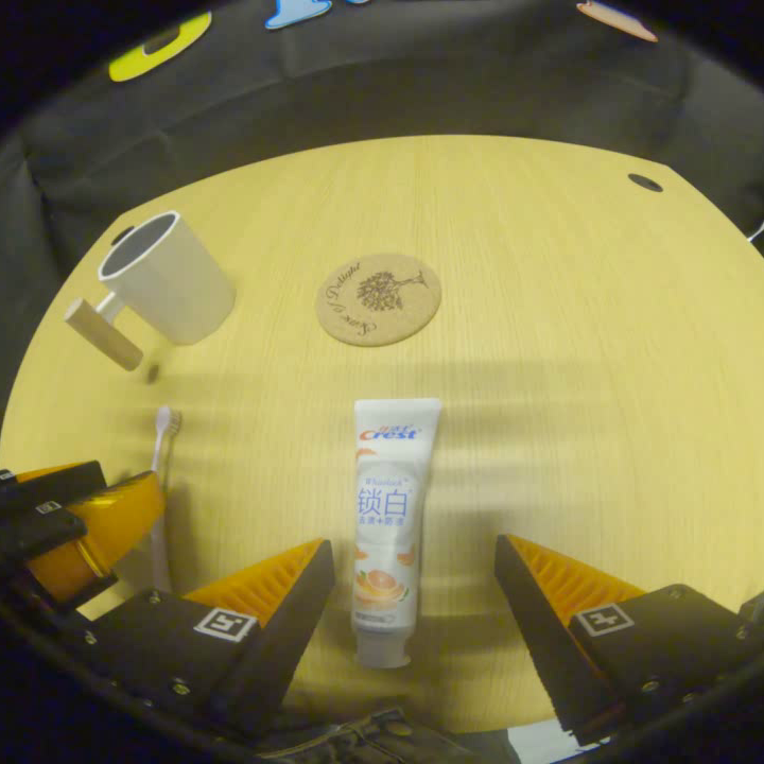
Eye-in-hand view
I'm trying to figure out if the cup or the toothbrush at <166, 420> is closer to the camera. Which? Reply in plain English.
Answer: In the comparison between the cup and the toothbrush at <166, 420>, the closer to the camera is the cup.
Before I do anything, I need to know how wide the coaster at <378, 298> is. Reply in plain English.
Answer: The true width of the coaster at <378, 298> is 3.4 inches.
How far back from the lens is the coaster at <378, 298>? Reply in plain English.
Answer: The distance between the lens and the coaster at <378, 298> is 8.6 inches.
